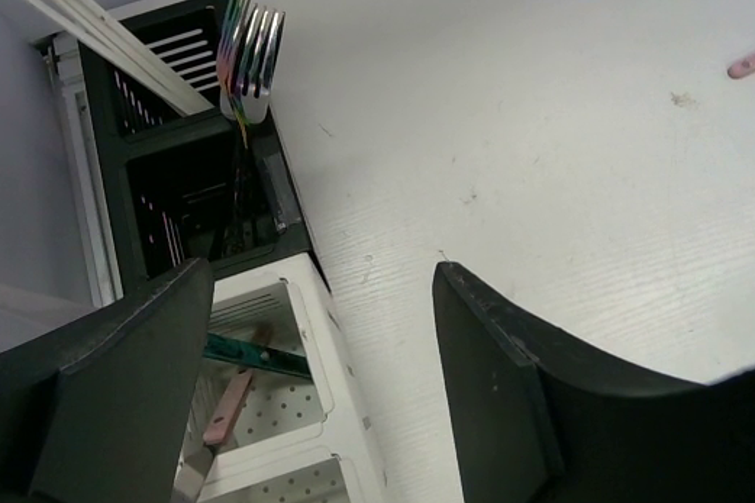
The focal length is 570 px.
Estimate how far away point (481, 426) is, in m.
0.100
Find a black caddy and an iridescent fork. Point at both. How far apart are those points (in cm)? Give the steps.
Black caddy: at (194, 193), depth ≈ 40.2 cm
Iridescent fork: at (252, 55), depth ≈ 30.3 cm
Offset across the image ≈ 9.1 cm
Depth offset = 40.2 - 30.3 = 9.9 cm
Distance = √(offset across the image² + depth offset²) = √(9.1² + 9.9²) = 13.4 cm
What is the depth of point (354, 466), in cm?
27.0
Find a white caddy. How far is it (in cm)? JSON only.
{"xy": [318, 432], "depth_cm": 27.6}
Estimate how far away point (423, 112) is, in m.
0.475
